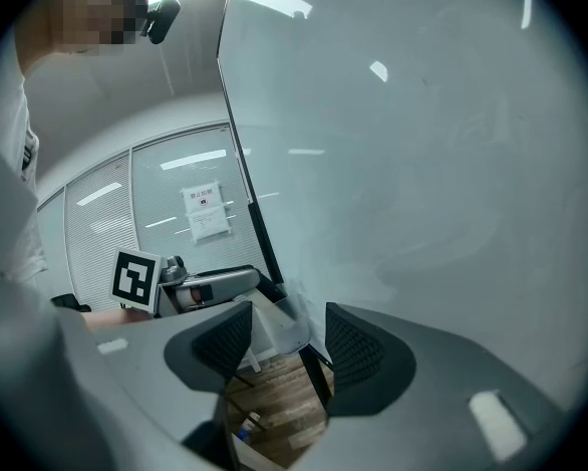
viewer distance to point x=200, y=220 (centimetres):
111.2
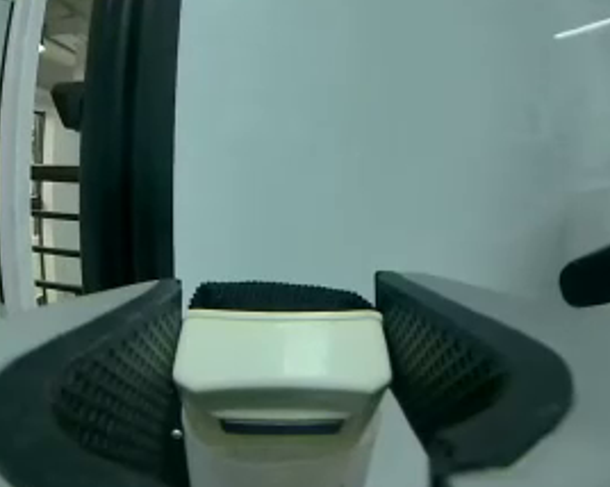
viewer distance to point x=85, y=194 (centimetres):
12.5
